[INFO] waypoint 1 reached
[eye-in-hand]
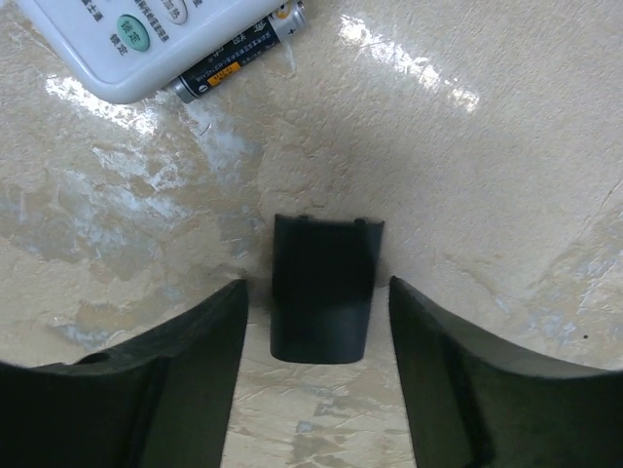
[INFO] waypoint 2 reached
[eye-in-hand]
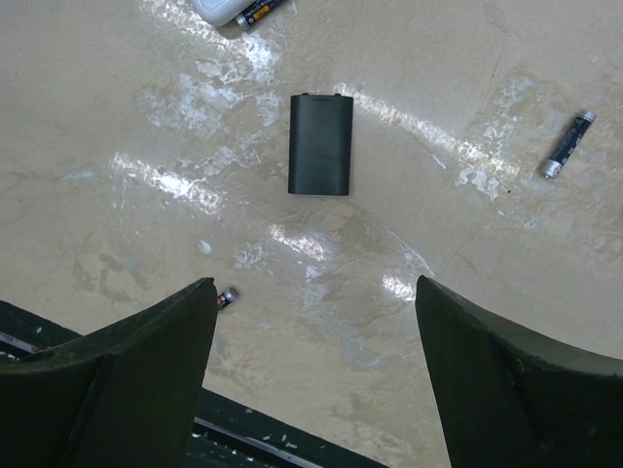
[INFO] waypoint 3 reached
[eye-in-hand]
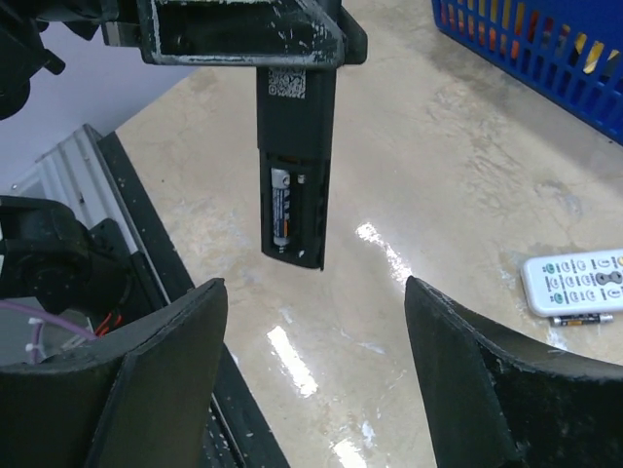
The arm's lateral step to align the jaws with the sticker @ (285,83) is 1.3 centimeters left.
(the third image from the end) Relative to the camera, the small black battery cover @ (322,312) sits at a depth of 14.8 centimeters.
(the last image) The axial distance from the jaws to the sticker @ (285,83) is 7.8 centimeters.
